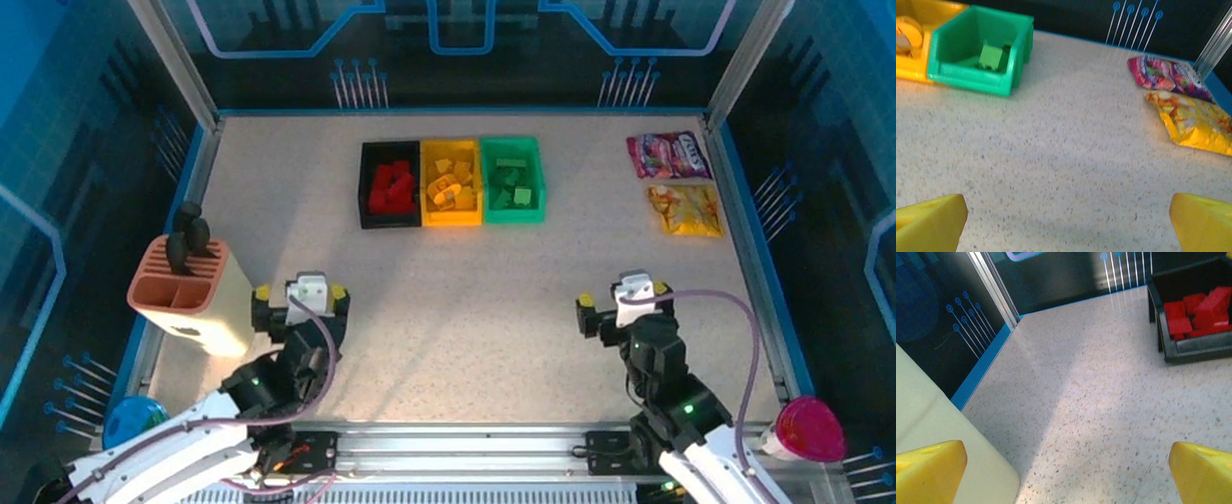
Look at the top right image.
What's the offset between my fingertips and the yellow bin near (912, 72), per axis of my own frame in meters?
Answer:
Left by 0.216 m / up by 0.016 m / forward by 0.220 m
